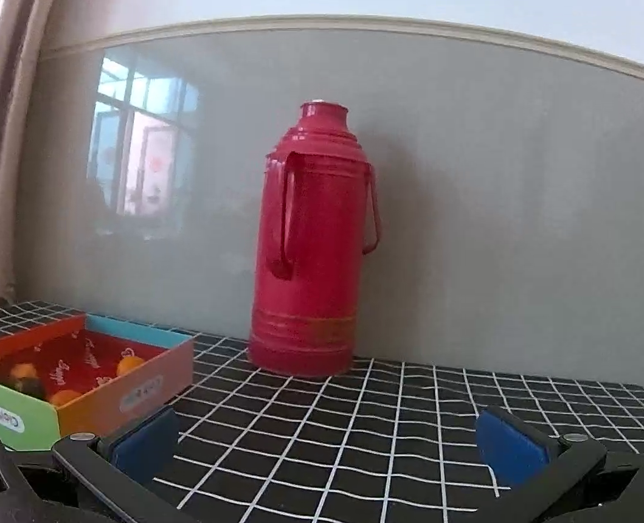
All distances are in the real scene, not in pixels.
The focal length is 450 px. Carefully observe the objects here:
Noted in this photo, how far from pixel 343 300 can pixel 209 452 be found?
11.45 inches

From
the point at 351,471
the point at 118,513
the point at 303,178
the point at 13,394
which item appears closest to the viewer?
the point at 118,513

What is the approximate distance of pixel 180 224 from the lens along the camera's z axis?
75.7 centimetres

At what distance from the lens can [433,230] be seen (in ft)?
2.23

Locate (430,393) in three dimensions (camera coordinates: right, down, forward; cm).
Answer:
(13.8, 16.6, 55.0)

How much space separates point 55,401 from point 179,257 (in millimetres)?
399

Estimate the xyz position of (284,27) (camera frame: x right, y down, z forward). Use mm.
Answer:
(-65, -407, 713)

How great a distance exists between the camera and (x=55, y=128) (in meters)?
0.81

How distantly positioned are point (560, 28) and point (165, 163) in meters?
0.73

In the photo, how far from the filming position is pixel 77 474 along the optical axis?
0.222 feet

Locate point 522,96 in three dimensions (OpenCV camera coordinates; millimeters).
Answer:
(317, -270, 646)

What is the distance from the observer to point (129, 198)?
0.78 meters

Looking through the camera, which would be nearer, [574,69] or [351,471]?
[351,471]

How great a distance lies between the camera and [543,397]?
0.55 m

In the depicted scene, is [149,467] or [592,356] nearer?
[149,467]

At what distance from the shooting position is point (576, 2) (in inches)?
24.65

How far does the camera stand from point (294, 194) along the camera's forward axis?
54.9 cm

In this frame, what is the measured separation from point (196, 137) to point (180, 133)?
3.4 centimetres

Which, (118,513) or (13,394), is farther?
(13,394)

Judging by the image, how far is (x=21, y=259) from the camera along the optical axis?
2.738ft

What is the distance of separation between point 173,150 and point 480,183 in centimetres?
51.9

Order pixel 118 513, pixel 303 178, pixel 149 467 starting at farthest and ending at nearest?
1. pixel 303 178
2. pixel 149 467
3. pixel 118 513

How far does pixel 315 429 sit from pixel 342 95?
0.52m
